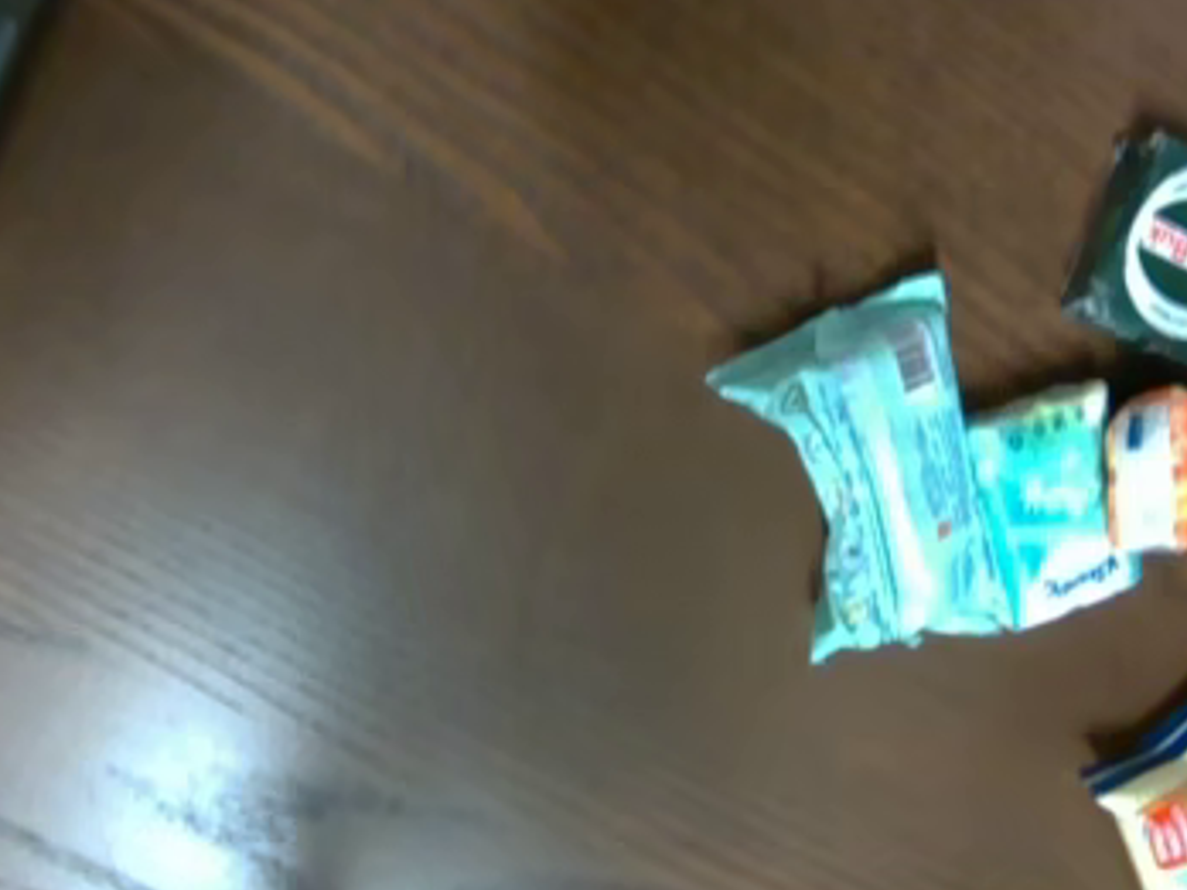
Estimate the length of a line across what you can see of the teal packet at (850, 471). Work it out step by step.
True size ≈ 10.9 cm
Opposite edges: (823, 316), (880, 642)
Apparent size = √((880 − 823)² + (642 − 316)²) = 331 px
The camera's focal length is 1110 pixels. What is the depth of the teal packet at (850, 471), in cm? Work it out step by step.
Depth = focal length × true size / apparent size = 1110 × 10.9 / 331 = 36.6 cm
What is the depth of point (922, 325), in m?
0.356
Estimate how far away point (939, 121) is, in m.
0.370
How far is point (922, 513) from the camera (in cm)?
36.2
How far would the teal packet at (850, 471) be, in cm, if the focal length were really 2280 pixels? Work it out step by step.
Depth = focal length × true size / apparent size = 2280 × 10.9 / 331 = 75.1 cm
